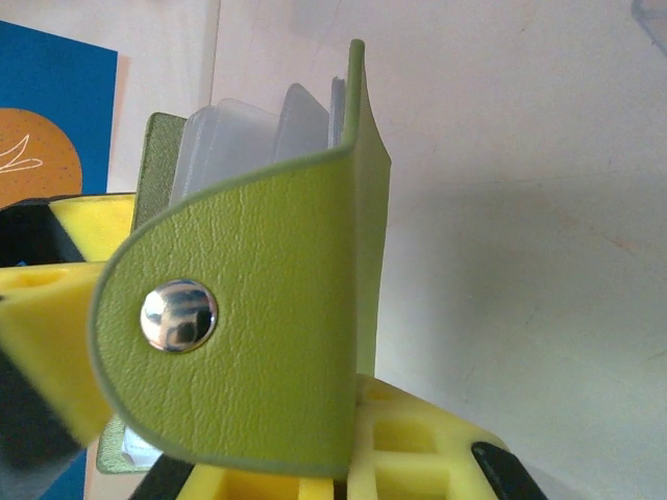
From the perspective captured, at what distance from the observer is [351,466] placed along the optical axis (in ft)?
0.191

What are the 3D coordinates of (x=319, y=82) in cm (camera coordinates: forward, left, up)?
(27.7, 0.8, 11.3)

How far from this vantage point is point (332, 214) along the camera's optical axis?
6.1cm

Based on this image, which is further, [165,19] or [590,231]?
[165,19]

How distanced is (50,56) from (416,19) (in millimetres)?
569

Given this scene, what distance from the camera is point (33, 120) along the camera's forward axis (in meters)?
0.543

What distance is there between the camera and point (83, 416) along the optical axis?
83mm

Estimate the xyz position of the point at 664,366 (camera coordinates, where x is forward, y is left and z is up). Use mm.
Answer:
(95, -78, -27)

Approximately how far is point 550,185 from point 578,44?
4.2 cm

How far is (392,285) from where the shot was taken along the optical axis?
0.622 ft

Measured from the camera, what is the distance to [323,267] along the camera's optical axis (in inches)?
2.35

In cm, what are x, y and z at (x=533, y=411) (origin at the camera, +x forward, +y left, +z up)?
(12.4, -6.1, -4.9)

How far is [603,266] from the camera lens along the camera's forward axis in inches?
4.29

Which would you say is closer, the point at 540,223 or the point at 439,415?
the point at 439,415

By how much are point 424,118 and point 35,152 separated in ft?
1.896

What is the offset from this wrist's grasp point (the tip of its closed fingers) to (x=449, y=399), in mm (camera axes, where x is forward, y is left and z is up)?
(60, -43, -23)

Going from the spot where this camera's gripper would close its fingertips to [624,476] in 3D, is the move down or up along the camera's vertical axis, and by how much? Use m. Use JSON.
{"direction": "down", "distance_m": 0.023}

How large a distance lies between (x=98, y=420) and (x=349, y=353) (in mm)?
60

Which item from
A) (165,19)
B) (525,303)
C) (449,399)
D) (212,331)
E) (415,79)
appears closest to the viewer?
(212,331)

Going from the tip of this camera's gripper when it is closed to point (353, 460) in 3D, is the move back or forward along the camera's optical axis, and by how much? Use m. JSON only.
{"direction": "back", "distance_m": 0.035}

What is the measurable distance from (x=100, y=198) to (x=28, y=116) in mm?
486

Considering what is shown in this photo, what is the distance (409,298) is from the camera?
0.178 metres

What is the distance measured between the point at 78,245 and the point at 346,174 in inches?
6.71

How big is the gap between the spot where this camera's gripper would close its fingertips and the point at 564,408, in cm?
6.9

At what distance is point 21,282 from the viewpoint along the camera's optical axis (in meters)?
0.087

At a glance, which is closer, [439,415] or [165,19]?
[439,415]

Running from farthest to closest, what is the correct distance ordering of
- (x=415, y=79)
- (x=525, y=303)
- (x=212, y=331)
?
(x=415, y=79), (x=525, y=303), (x=212, y=331)
